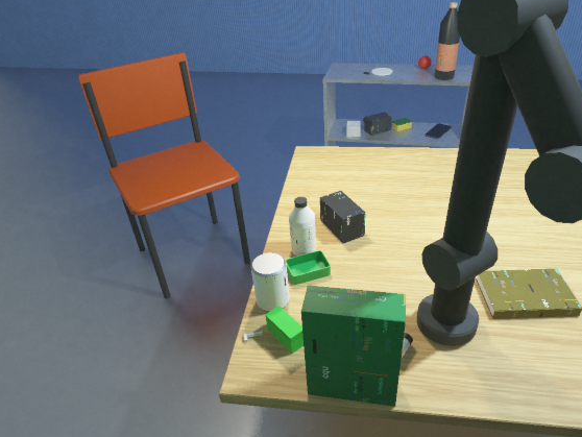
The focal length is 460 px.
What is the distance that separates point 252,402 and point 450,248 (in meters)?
0.449

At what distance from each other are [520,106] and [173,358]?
1484 millimetres

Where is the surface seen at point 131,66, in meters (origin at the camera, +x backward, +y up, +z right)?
(-1.809, 0.593, -0.619)

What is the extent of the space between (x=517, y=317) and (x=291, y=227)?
1.724 ft

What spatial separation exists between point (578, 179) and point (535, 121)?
90 mm

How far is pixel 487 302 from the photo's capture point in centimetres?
97.1

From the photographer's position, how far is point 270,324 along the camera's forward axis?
93.0cm

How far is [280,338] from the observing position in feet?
3.019

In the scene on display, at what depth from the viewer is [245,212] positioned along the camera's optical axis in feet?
7.985

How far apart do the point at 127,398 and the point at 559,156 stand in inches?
59.85

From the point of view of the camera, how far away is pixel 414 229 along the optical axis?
1195 mm

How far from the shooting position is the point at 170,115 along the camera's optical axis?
1.982m

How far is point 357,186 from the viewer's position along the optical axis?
1.387 m

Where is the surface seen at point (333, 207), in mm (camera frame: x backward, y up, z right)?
(-1171, 29, 107)

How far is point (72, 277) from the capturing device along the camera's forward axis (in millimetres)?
2101

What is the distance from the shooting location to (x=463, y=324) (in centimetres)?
88.8

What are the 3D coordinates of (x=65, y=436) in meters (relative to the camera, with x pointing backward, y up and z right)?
(-1.475, -0.698, -0.723)

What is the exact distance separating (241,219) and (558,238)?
1.195 metres
